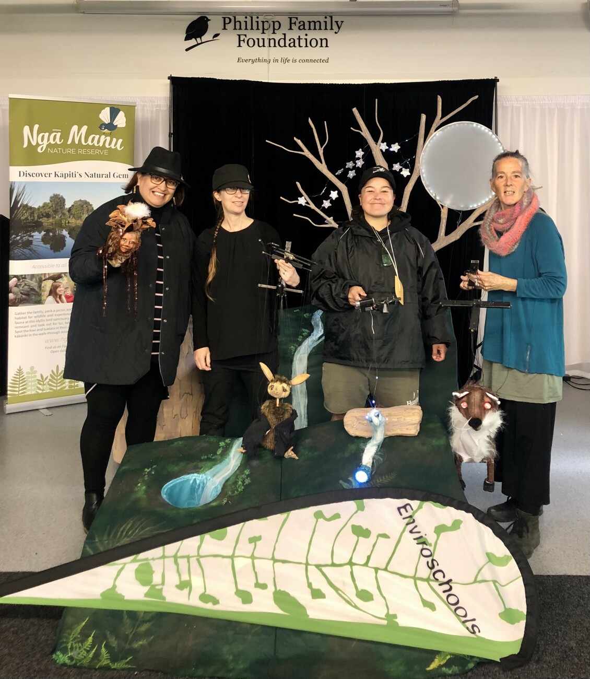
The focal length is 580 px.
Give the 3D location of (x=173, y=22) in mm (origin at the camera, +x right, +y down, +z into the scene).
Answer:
(-957, -2489, 4535)

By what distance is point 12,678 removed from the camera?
4.87ft

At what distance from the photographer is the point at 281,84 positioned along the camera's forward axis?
441cm

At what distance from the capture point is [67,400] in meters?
4.14

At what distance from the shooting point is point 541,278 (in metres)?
1.99

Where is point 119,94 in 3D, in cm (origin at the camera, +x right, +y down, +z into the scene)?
(-140, -196, 462)

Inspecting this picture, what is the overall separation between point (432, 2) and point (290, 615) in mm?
4443

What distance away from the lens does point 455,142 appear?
2428 mm

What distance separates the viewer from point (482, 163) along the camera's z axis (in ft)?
7.93

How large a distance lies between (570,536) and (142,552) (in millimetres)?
1639

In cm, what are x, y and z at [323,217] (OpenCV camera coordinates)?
(22, -92, 436)

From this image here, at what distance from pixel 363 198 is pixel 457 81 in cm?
283

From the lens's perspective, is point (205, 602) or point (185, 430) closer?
point (205, 602)

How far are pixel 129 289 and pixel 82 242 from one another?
24 cm

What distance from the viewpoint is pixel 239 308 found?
7.23ft

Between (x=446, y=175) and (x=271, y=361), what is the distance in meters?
1.08

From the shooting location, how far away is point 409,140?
443 cm

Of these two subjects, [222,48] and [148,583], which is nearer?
[148,583]

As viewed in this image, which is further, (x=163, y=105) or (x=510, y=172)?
(x=163, y=105)

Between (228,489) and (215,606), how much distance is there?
1.30 feet

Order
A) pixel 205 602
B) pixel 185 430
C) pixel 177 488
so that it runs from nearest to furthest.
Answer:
pixel 205 602
pixel 177 488
pixel 185 430

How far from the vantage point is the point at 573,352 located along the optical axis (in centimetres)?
488

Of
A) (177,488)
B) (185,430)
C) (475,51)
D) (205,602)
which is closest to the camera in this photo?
(205,602)
